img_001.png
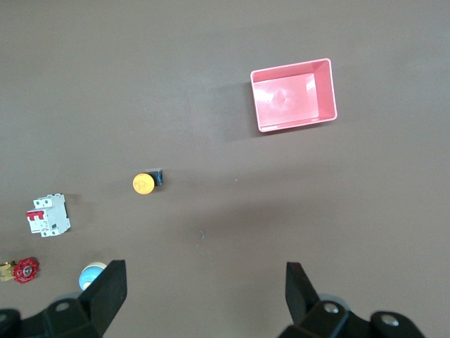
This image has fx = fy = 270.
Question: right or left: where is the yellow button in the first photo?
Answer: left

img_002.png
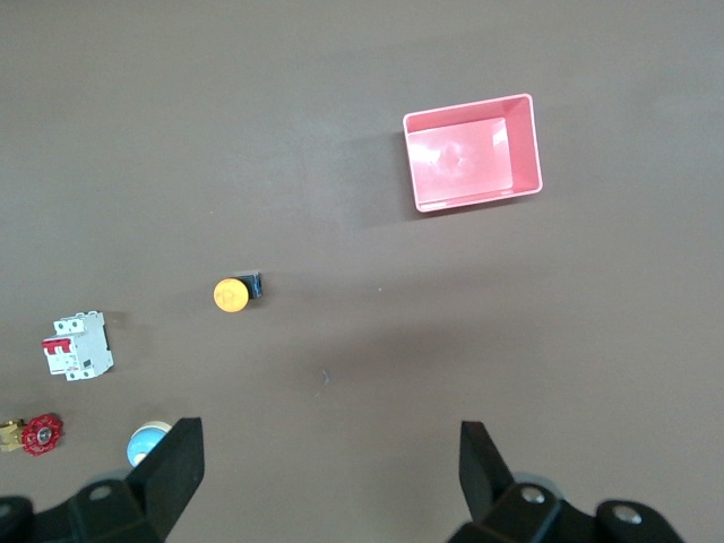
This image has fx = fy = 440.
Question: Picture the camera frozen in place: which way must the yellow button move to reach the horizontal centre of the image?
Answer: right

